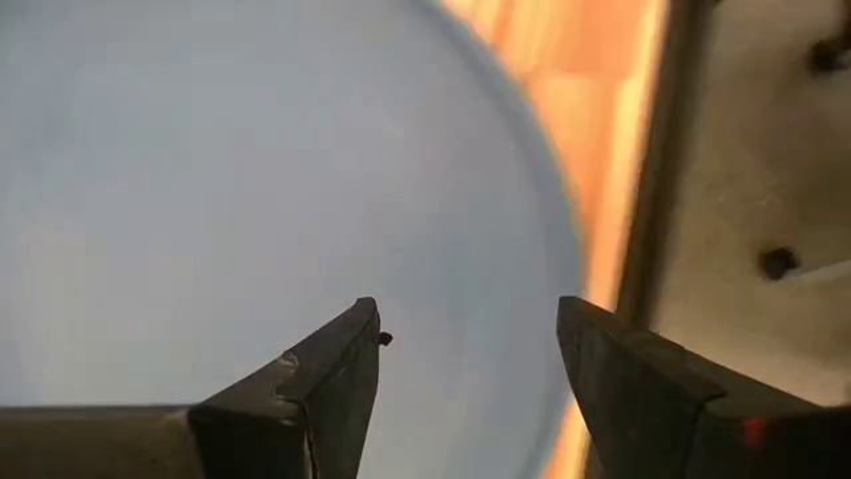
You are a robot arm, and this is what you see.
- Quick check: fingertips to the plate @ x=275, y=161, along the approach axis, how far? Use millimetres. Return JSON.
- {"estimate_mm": 112}
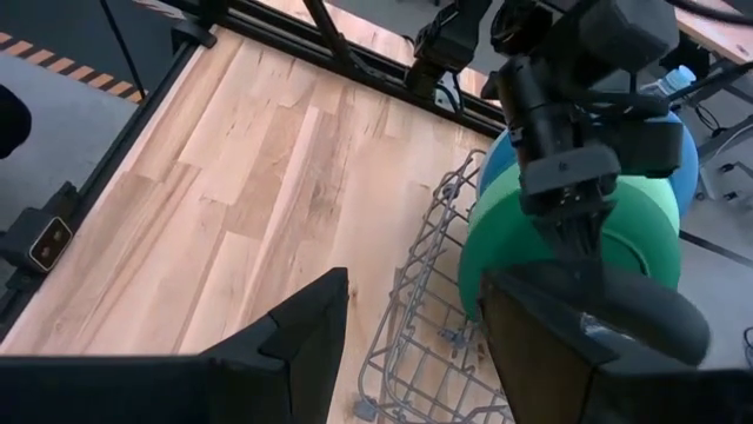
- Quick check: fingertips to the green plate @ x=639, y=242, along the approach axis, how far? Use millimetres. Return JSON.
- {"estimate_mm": 245}
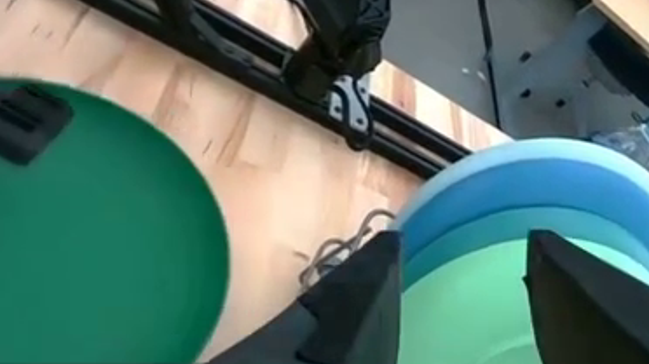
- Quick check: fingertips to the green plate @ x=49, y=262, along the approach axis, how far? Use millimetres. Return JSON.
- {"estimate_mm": 240}
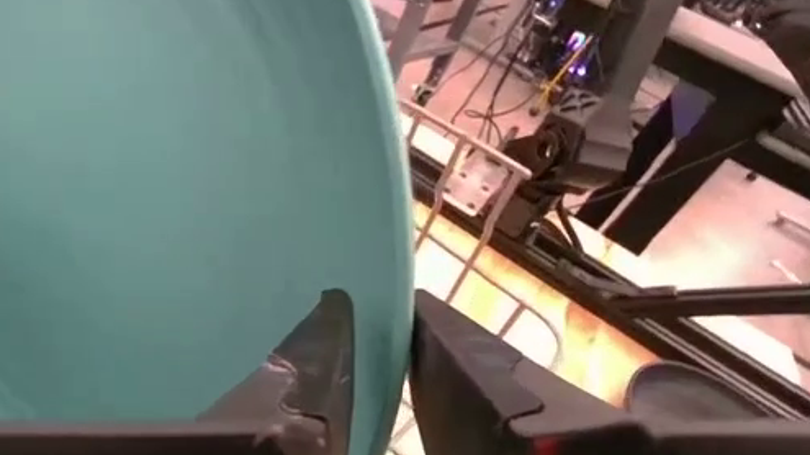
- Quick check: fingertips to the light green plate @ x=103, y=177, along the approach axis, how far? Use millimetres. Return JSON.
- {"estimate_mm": 47}
